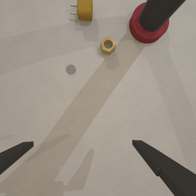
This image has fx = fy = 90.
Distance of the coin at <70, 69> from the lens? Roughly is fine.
Roughly 9 inches.
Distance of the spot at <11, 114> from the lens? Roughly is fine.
Roughly 8 inches.
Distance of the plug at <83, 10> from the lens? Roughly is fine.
Roughly 8 inches.
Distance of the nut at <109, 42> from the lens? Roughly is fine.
Roughly 9 inches.
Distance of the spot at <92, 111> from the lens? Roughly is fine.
Roughly 9 inches.
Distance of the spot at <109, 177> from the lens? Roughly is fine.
Roughly 9 inches.
